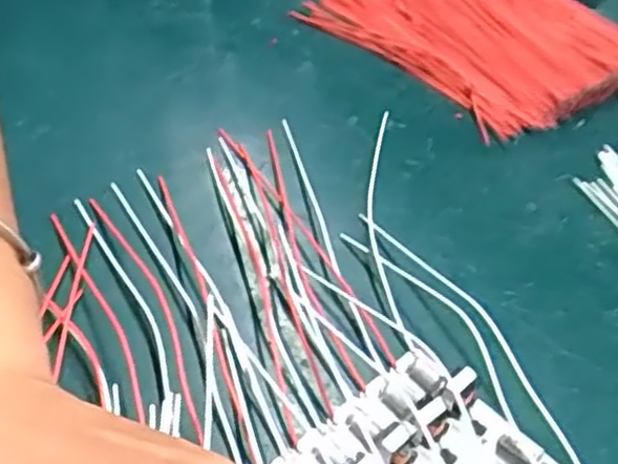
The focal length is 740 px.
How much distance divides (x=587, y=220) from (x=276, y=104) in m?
0.150

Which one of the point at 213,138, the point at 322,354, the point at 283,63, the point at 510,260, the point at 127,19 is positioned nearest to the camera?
the point at 322,354

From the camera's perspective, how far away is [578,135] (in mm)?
364

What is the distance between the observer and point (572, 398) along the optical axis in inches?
9.90

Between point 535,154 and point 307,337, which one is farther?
point 535,154

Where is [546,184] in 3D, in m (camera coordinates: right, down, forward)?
(0.107, -0.022, 0.334)

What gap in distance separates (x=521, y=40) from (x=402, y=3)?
7.4cm

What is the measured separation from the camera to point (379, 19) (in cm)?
42.0

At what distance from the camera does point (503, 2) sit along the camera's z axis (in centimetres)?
43.6

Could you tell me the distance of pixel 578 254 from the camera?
0.997 ft

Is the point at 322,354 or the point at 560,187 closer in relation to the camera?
the point at 322,354

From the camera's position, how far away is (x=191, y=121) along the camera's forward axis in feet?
1.138

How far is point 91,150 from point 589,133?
0.237 m

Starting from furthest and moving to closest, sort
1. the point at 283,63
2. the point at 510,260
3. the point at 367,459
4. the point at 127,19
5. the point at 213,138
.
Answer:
the point at 127,19 → the point at 283,63 → the point at 213,138 → the point at 510,260 → the point at 367,459

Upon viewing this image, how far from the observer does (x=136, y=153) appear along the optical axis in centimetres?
32.7

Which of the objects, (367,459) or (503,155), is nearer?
(367,459)

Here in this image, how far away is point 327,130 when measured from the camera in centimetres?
35.1

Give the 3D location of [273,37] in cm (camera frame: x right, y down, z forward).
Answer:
(-1.9, -10.5, 40.0)

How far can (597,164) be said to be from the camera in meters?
0.351

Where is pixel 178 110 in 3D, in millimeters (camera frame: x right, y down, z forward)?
(-62, -58, 354)

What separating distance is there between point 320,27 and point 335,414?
247 mm

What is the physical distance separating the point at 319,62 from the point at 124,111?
0.102 meters

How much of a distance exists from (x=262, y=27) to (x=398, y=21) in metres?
0.078
